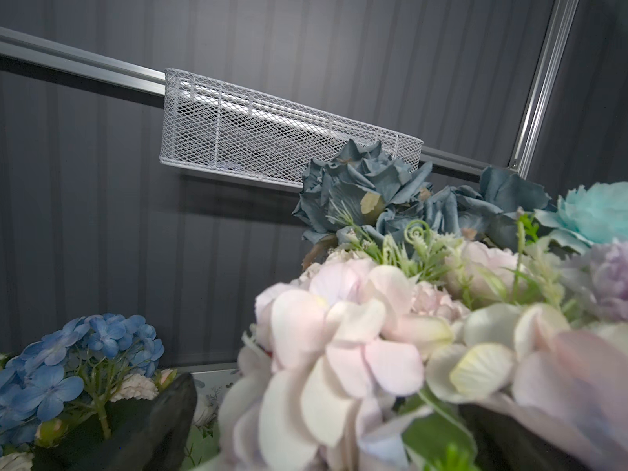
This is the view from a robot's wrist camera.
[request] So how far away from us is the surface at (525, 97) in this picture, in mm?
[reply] The camera is 604 mm from the surface at (525, 97).
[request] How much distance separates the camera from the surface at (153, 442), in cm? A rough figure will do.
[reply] Roughly 7 cm.
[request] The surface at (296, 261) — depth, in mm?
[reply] Looks like 550 mm.
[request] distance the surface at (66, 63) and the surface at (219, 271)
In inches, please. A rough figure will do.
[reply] That's roughly 14 in.
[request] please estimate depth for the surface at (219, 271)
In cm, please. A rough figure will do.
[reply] That's 51 cm.
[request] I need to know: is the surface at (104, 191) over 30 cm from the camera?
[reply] yes
